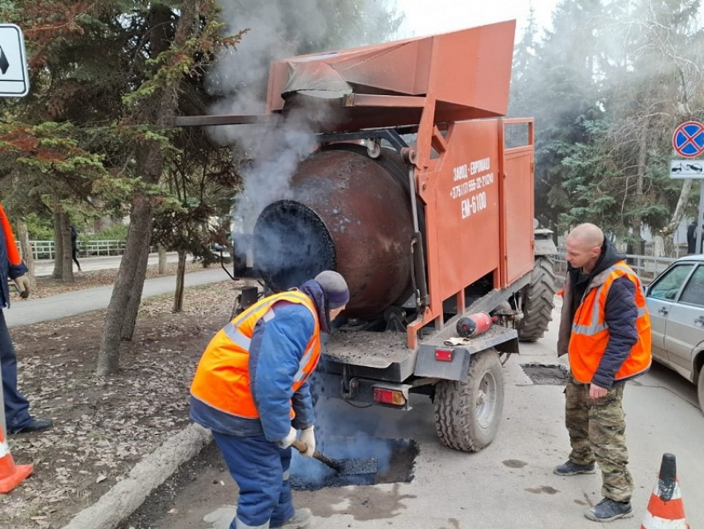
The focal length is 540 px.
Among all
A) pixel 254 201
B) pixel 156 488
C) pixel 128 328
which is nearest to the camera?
pixel 156 488

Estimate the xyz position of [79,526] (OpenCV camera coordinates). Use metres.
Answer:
(-1.48, 1.42, 2.92)

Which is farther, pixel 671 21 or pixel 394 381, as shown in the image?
pixel 671 21

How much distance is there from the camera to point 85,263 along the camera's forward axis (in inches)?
939

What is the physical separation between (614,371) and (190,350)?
5.05m

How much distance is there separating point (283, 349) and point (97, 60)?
14.4ft

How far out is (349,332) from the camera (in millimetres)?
4438

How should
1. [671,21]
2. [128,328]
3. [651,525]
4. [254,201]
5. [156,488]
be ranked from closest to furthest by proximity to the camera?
[651,525]
[156,488]
[254,201]
[128,328]
[671,21]

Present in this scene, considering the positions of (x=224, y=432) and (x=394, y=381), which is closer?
(x=224, y=432)

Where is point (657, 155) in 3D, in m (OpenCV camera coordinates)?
(8.28, -2.97, 14.64)

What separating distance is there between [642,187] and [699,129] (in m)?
7.46

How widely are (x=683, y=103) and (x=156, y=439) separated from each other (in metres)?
13.9

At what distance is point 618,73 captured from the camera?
48.2ft

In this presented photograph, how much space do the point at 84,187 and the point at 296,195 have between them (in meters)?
2.57

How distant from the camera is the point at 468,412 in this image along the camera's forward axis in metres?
4.08

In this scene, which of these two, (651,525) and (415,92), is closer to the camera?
(651,525)

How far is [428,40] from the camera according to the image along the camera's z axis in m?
3.78

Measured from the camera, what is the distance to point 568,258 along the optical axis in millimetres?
3600

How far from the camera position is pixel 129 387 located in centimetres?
510

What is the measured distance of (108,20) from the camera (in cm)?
538

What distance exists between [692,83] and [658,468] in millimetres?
11990

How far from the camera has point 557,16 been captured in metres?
17.9

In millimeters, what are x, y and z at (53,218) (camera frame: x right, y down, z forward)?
(-8264, -1261, 14930)
